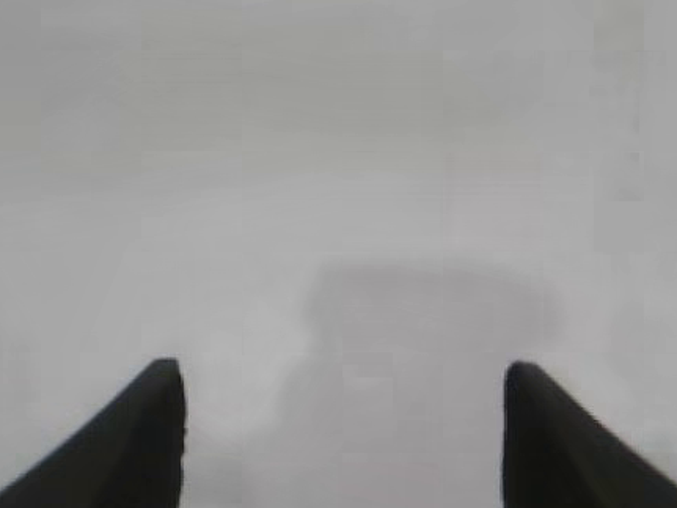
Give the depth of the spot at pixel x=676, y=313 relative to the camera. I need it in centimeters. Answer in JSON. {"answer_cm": 28.2}
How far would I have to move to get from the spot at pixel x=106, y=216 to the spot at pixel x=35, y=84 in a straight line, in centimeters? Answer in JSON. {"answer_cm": 6.2}
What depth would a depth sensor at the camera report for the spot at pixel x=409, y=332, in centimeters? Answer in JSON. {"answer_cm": 29.1}
